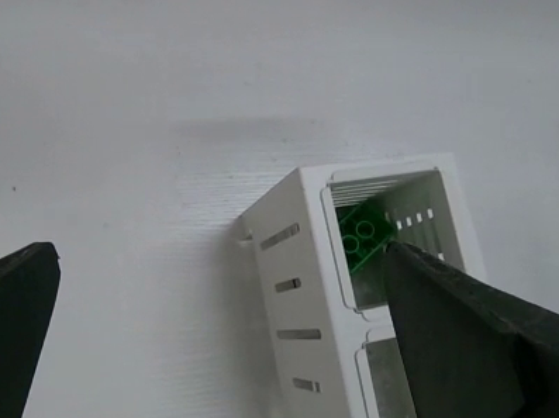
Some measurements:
**Sweeping your eyes across from the right edge, would the green brick at <365, 235> be seen after or before the midpoint? Answer in JSON.**
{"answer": "before"}

**Which half of a mirrored copy of this photo contains the green brick at <365, 235>, left or right? Answer in JSON.**
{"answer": "left"}

**With pixel x increasing to the right, is the image centre's x minus the white box at <369, 328>'s x-coordinate positive or negative? Answer in JSON.**
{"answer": "negative"}

